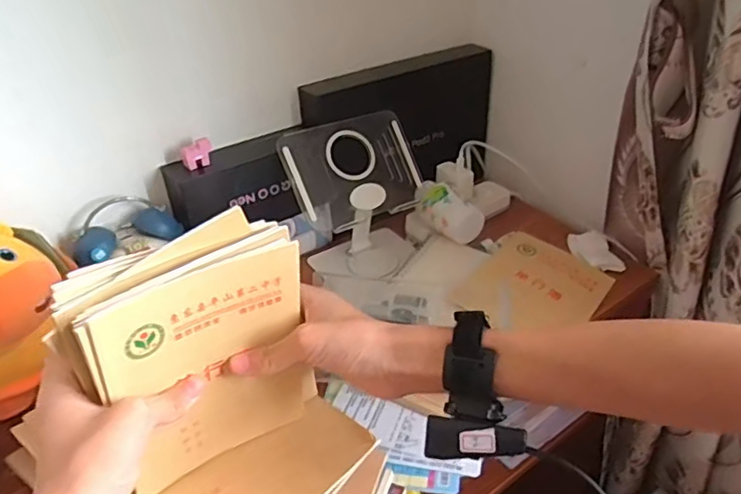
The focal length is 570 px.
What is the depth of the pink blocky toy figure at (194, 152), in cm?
63.1
